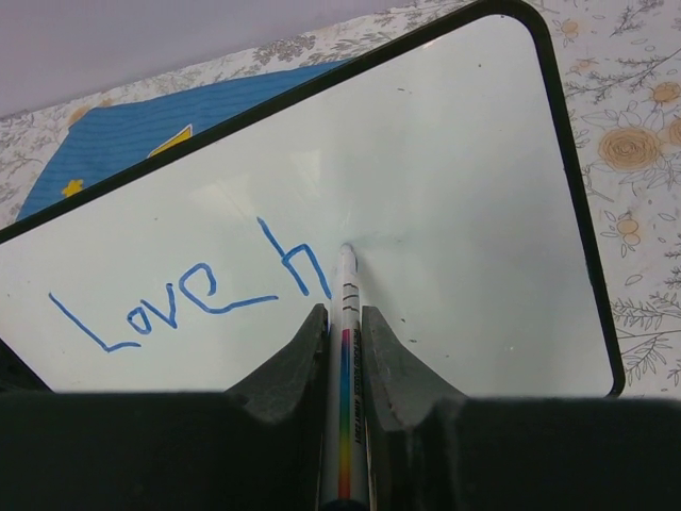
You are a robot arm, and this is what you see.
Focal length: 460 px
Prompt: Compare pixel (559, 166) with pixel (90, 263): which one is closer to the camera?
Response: pixel (559, 166)

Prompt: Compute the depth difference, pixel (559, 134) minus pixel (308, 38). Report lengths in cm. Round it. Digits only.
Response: -35

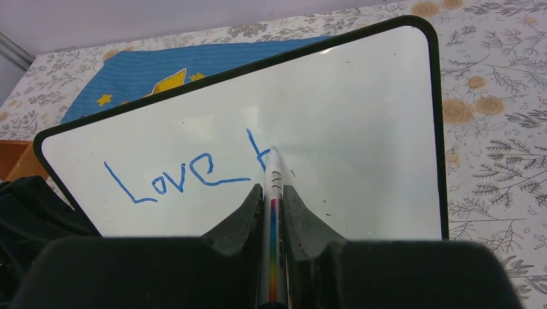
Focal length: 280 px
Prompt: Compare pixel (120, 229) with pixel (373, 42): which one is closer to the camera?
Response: pixel (373, 42)

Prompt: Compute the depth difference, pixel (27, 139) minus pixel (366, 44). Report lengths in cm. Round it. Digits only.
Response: 35

